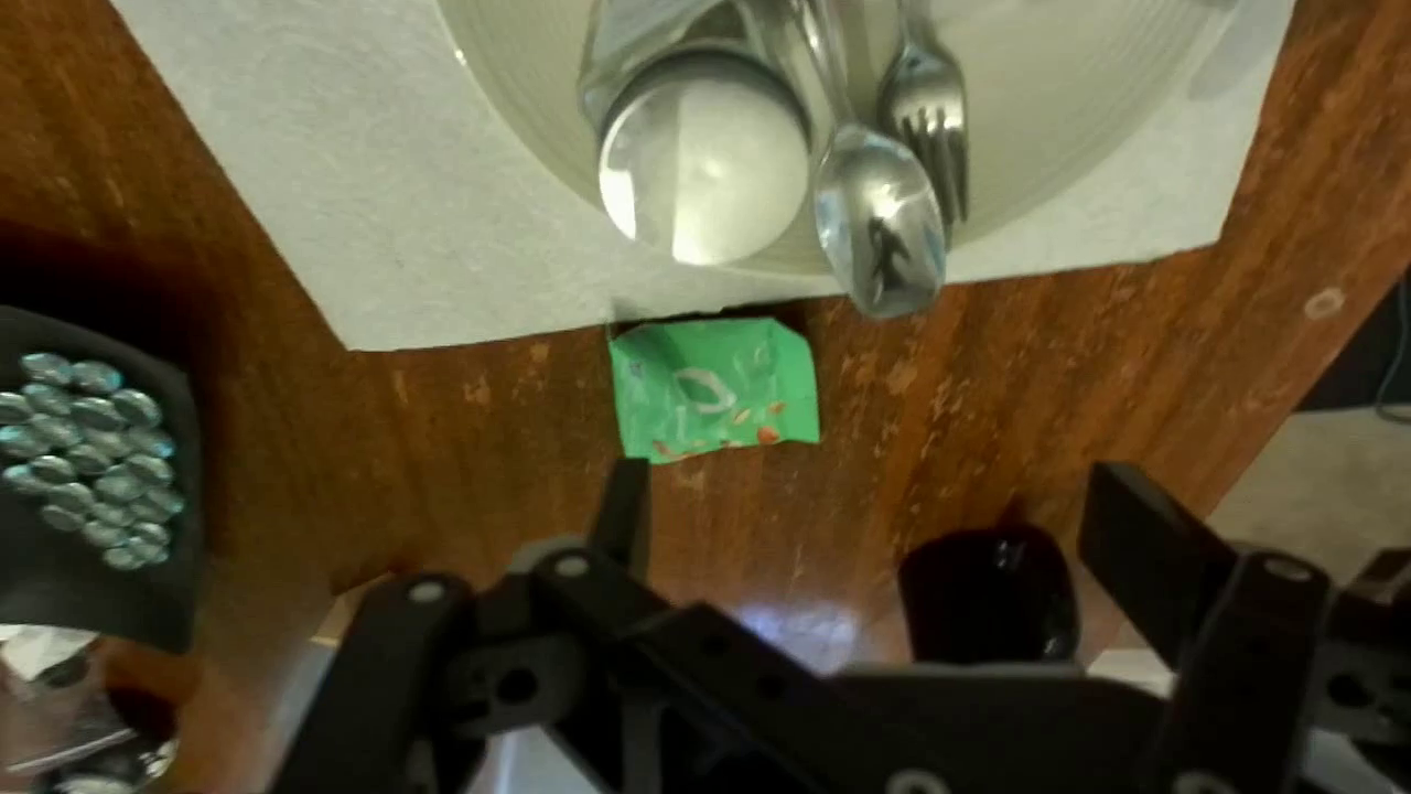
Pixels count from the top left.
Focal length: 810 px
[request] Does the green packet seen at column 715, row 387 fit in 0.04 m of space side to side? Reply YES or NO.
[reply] NO
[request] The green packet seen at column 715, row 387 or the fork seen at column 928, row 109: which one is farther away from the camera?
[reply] That would be the green packet.
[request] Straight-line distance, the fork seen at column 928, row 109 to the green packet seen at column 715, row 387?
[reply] Straight line: 5.3 in.
